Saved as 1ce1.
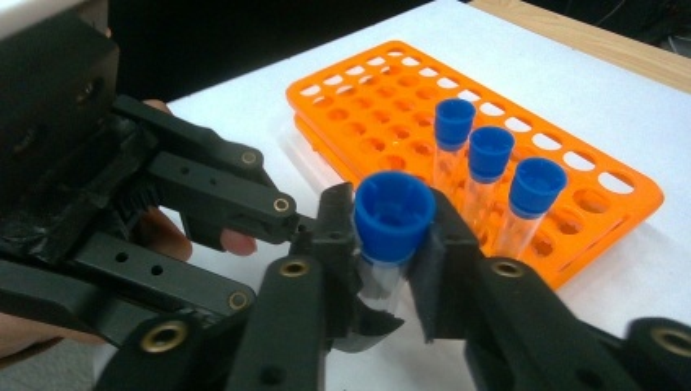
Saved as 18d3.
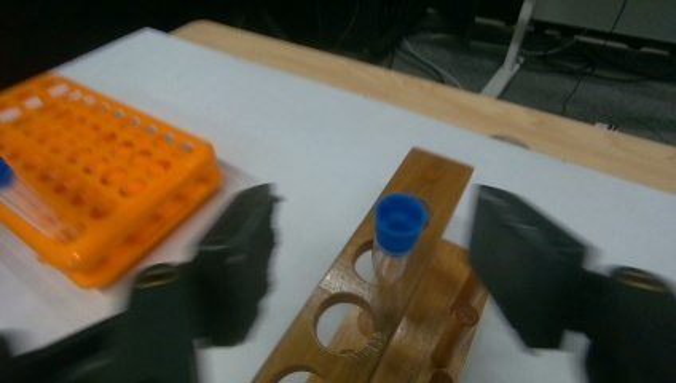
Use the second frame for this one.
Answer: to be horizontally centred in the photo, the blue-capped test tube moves right.
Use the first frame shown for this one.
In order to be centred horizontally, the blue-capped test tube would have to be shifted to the left.
